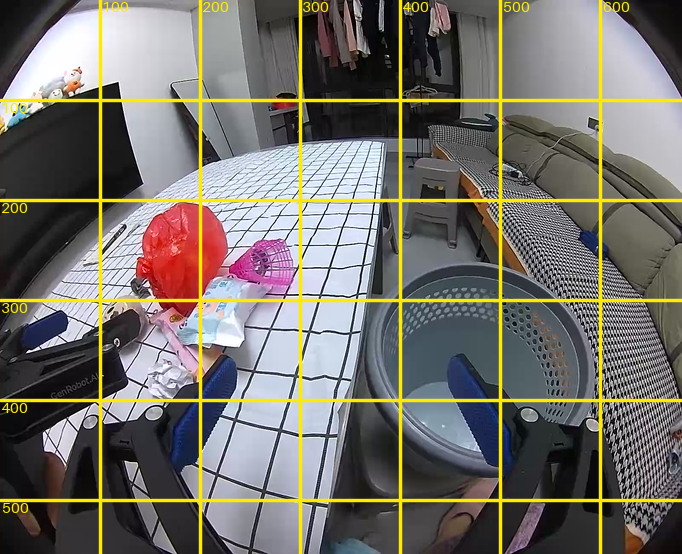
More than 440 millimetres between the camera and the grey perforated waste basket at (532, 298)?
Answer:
Nope
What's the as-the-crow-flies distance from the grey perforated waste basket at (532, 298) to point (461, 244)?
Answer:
1458 millimetres
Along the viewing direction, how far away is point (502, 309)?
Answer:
331 millimetres
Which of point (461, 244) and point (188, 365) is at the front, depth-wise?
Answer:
Point (188, 365)
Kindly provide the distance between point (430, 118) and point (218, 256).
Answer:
3778 millimetres
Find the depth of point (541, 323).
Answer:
279 millimetres
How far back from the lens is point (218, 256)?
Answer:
256 millimetres
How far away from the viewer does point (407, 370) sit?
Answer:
394 millimetres
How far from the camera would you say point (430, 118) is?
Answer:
2894 millimetres
